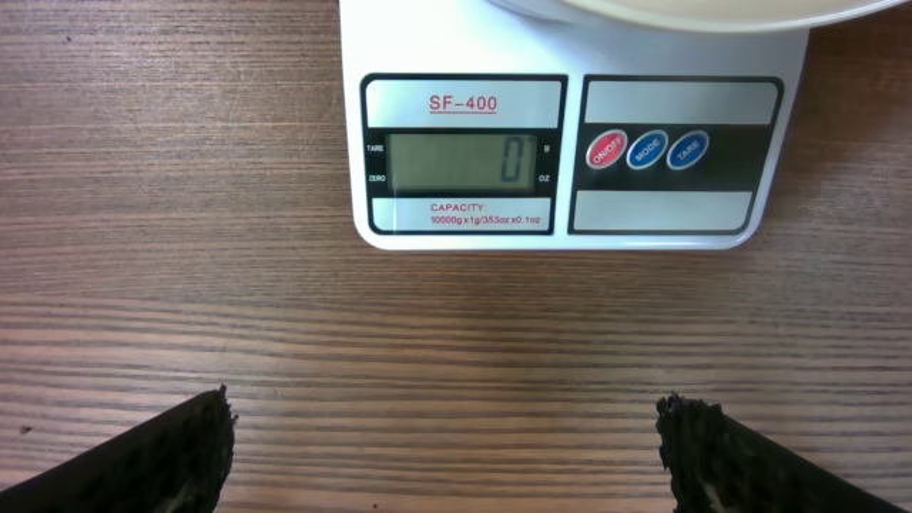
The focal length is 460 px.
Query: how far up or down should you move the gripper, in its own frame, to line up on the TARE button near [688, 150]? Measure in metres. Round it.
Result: 0.04 metres up
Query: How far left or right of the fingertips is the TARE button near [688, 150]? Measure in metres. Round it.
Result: 0.08 metres to the right
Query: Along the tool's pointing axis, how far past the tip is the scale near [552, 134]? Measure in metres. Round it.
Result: about 0.09 metres
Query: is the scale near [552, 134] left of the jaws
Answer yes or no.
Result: no
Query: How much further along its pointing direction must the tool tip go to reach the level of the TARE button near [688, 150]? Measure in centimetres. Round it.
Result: about 9 centimetres
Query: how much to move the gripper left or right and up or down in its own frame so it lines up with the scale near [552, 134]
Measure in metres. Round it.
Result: 0.03 metres to the right, 0.04 metres up
